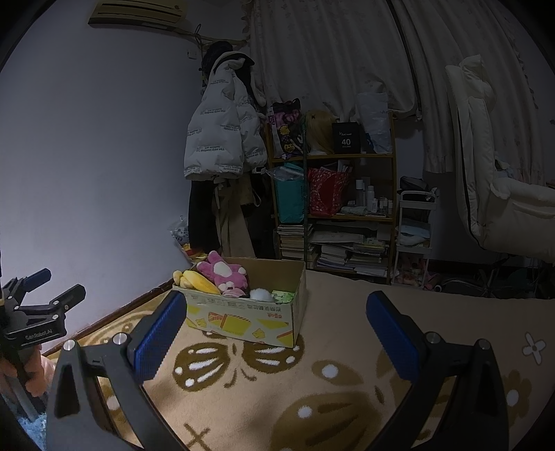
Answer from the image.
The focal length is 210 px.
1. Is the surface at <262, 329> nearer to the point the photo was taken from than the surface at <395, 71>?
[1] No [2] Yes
2
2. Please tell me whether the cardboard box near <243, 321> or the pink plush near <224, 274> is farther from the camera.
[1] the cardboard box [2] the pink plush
2
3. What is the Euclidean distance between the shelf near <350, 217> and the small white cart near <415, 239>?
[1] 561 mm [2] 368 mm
2
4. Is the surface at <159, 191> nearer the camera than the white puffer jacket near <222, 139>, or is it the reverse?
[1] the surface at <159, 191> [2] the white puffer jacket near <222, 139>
2
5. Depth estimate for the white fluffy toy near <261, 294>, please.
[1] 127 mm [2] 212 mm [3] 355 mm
3
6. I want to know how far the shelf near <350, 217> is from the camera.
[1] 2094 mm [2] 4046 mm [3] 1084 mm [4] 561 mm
3
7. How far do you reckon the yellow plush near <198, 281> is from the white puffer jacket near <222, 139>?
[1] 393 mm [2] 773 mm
2
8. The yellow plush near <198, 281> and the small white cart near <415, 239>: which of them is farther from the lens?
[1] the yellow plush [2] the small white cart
2
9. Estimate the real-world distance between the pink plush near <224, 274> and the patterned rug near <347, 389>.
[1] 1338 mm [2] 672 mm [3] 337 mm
3
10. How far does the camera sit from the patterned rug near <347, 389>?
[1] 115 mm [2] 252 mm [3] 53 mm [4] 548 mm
2
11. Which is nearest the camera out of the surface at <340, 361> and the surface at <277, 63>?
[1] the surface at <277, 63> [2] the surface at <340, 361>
2
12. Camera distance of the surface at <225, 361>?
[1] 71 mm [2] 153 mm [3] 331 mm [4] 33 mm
3
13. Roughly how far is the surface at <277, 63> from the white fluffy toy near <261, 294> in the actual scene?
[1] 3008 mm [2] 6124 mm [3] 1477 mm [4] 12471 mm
3
